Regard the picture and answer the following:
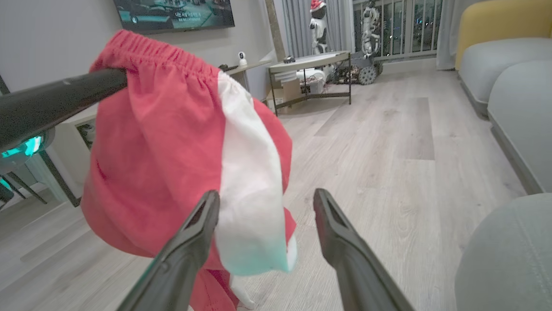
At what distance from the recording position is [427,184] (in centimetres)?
101.9

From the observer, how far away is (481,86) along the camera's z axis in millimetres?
1457

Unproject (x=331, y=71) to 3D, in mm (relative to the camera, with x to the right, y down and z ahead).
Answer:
(742, -1128, 3291)

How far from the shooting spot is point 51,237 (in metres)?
1.147

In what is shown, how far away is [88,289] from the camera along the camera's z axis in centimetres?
80.5

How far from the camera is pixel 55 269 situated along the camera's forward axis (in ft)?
3.048

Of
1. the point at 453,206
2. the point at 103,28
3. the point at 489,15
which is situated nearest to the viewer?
the point at 453,206

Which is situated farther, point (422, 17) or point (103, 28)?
point (422, 17)

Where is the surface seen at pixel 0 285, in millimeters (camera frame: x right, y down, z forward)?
(-1156, 546, 887)

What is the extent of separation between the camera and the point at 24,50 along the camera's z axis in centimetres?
116.0

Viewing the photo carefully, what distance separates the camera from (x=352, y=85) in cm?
294.9

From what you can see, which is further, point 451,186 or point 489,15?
point 489,15

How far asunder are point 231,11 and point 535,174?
8.140 ft

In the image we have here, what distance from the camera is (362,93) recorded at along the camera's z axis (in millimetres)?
2570

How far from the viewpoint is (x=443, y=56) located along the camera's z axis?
2.835 m

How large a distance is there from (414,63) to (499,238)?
3.378m

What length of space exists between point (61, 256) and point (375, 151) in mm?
1625

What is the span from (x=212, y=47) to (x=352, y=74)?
5.635 feet

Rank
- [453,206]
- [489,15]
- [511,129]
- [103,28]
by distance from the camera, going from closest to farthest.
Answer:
[453,206], [511,129], [103,28], [489,15]

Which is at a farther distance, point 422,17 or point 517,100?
point 422,17

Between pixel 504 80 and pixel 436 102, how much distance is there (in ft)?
2.370

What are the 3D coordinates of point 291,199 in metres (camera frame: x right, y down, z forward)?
(0.071, 0.200, 1.087)

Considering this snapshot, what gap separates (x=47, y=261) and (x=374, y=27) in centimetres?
341.7
